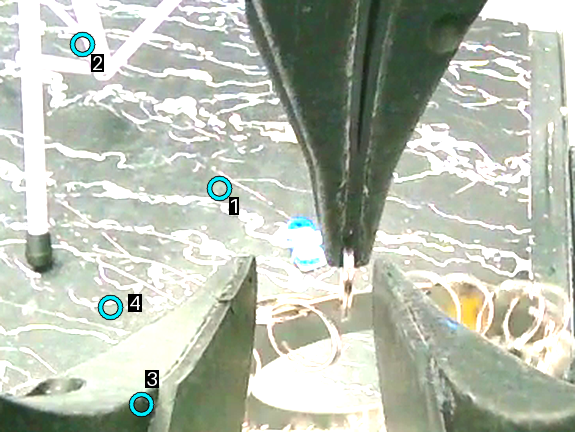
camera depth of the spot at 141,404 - 6 cm
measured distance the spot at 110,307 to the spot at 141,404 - 43 cm
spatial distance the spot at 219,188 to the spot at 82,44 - 28 cm
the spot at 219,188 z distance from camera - 55 cm
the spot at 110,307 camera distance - 47 cm
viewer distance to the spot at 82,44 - 70 cm
